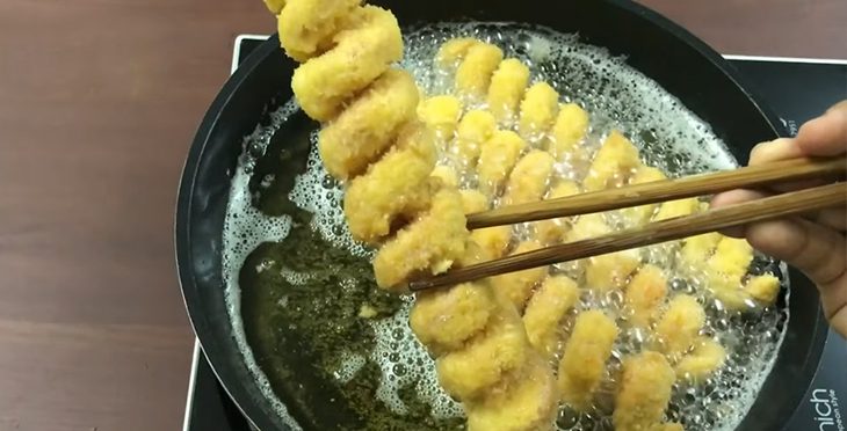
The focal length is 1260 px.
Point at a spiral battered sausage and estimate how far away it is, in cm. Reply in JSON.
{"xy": [346, 60], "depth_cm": 44.9}
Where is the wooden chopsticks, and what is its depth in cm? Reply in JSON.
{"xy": [659, 227], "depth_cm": 46.5}
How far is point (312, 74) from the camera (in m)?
0.452
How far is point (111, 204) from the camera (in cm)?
63.8
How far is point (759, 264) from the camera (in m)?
0.614
